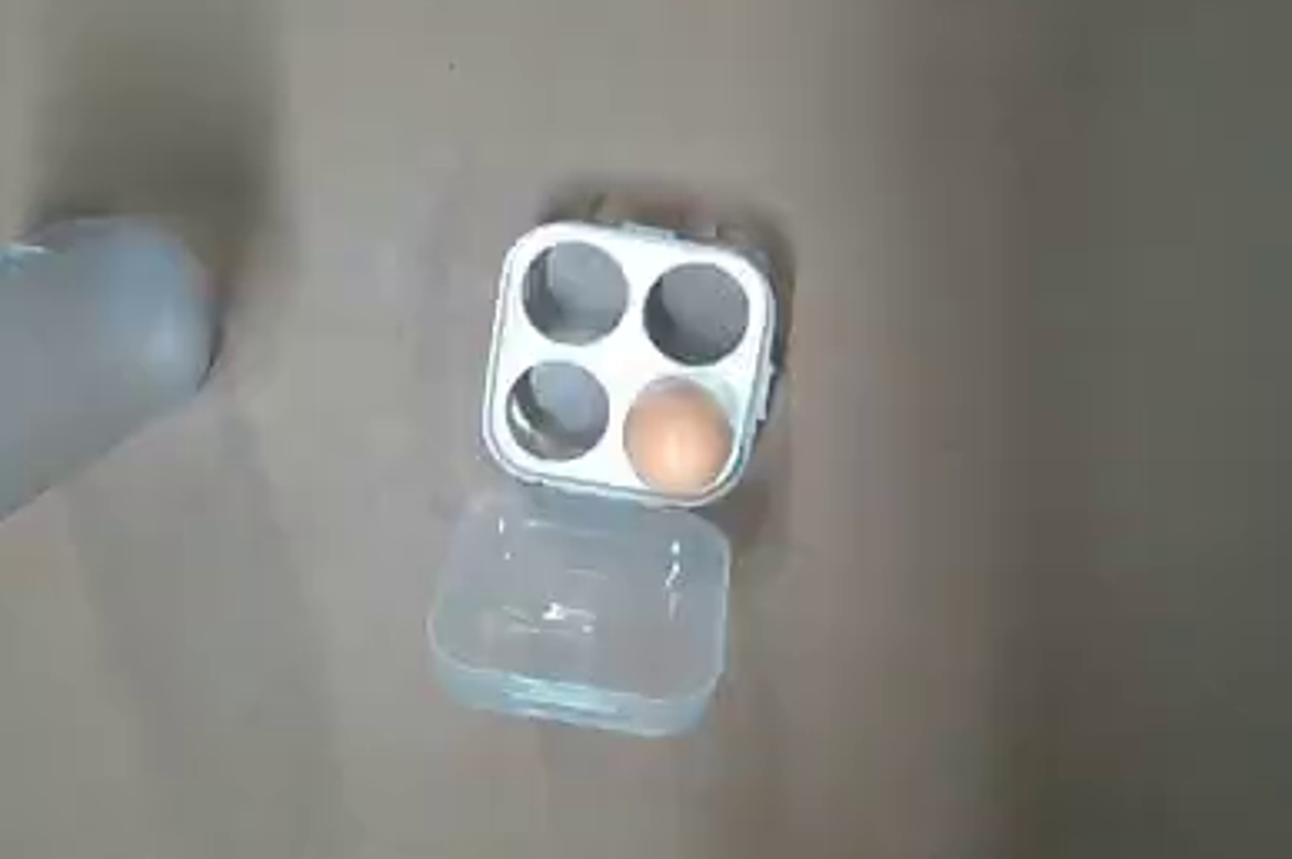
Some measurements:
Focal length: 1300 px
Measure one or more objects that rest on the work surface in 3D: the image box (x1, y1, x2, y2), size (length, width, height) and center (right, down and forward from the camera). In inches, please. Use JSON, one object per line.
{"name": "white egg carton", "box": [483, 220, 776, 506], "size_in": [4.2, 4.0, 1.3], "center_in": [-0.2, -1.1, 20.2]}

